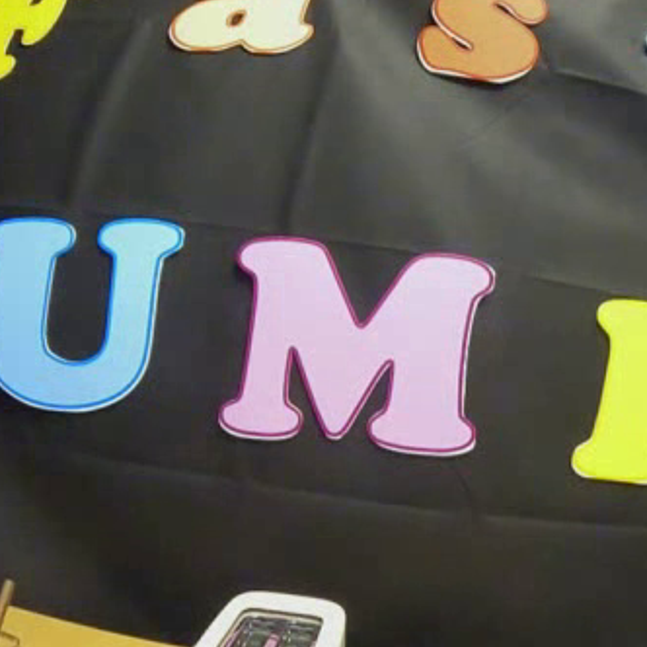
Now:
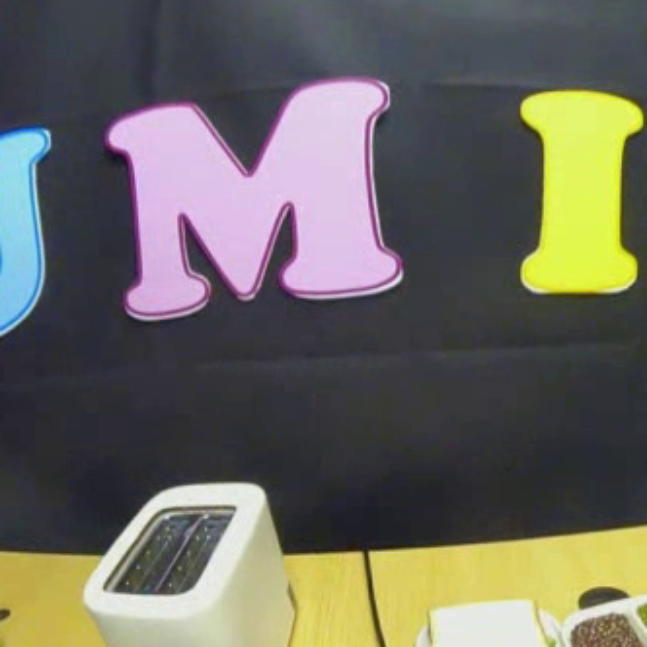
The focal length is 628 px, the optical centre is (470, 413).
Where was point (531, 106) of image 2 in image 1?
[606, 310]
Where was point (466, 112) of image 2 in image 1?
[553, 304]
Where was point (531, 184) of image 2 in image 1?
[594, 380]
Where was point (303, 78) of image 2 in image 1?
[423, 246]
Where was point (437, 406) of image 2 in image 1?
[479, 558]
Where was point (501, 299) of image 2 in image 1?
[551, 477]
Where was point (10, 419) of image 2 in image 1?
[71, 491]
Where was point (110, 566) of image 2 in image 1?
[208, 646]
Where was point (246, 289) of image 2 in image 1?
[335, 429]
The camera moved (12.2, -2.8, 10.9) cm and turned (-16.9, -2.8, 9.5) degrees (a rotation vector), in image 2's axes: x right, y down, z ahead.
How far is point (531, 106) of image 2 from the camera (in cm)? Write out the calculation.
Match in image 1: (606, 310)
Lens distortion: too large to triangulate
Depth ~ 72.6 cm
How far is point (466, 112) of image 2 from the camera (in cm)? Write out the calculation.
Match in image 1: (553, 304)
Lens distortion: too large to triangulate
Depth ~ 72.0 cm
